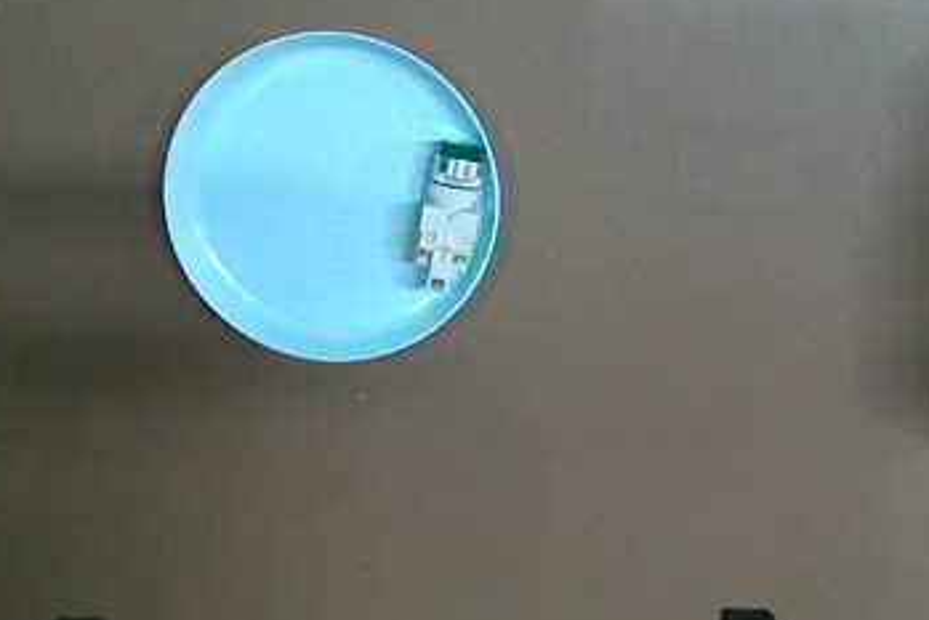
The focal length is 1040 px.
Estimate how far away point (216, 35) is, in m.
0.564
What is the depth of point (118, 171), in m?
0.581
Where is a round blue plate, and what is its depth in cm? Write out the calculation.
Pixel: (296, 168)
Endpoints: (163, 196), (499, 196)
Apparent size = 499 - 163 = 336 px
True size ~ 18.6 cm
Distance = focal length * true size / apparent size = 1040 * 18.6 / 336 = 57.6 cm
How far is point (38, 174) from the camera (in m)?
0.581
